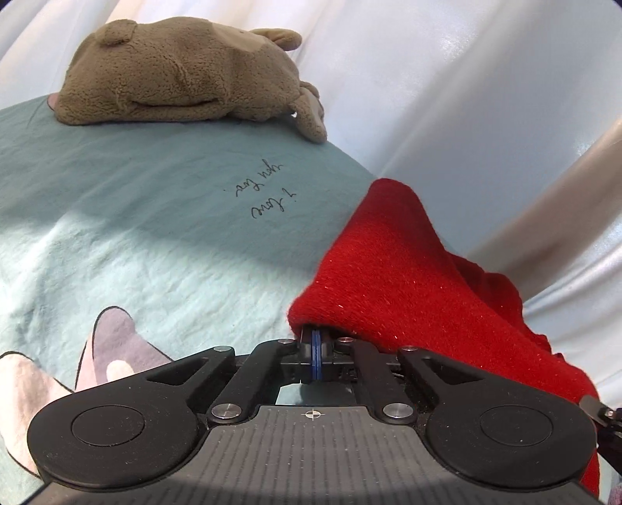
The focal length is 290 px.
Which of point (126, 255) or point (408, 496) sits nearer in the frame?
point (408, 496)

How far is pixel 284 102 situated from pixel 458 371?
1.081ft

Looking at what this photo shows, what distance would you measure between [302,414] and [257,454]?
0.053ft

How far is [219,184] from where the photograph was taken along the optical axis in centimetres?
23.2

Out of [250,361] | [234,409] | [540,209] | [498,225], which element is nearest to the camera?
[234,409]

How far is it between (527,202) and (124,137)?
1.577 feet

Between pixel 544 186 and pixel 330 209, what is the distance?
29.4cm

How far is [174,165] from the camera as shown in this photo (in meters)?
0.221

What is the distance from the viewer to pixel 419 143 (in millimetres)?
363

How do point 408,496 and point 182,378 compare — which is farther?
point 182,378

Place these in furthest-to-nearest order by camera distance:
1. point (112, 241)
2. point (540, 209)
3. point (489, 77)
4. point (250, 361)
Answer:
point (540, 209), point (489, 77), point (112, 241), point (250, 361)

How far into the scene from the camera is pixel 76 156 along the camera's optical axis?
0.173 metres

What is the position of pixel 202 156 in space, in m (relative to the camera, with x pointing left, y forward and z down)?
(0.103, 0.246, -0.095)

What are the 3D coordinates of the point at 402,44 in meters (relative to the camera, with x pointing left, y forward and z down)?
(-0.120, 0.305, -0.292)

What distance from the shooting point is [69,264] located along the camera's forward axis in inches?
4.90

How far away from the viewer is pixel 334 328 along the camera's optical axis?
12.4 centimetres

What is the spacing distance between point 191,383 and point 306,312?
6.7 cm

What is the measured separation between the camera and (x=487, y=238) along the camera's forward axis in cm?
37.1

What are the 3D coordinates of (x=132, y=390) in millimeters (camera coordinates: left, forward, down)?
(48, 60, 35)

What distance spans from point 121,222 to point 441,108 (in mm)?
380

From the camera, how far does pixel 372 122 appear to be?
38.6 cm

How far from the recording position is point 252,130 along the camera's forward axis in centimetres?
31.2

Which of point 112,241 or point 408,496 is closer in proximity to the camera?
point 408,496
